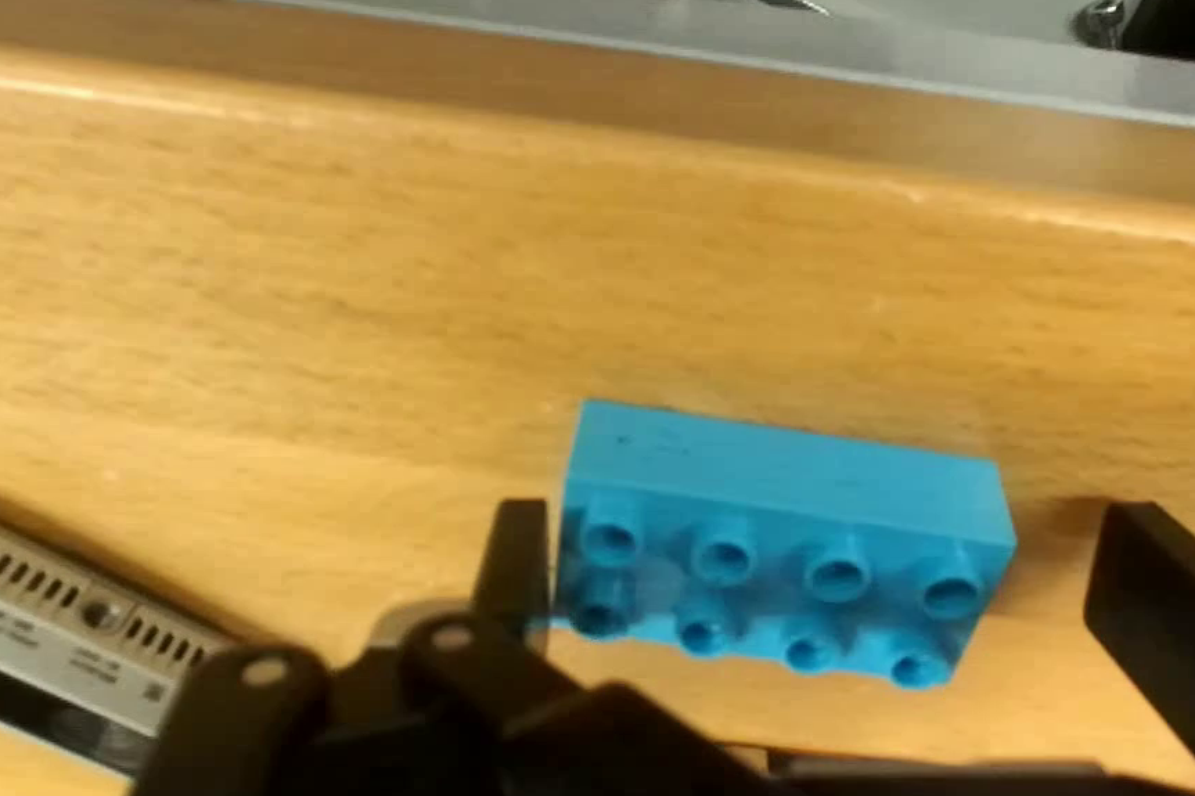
depth of the wooden counter at (303, 269)
Write numbers in words.
Fifteen centimetres.
What's the z-distance of the grey sensor bar at (11, 623) from the camera? Write numbers in words.
Eighteen centimetres.
Can you estimate how wide the light-blue studded brick at (788, 476) actually is? Write numbers in words.
Four centimetres.
Calculate the distance from the light-blue studded brick at (788, 476) to the wooden counter at (303, 269). Write numbers in words.
Eight centimetres.
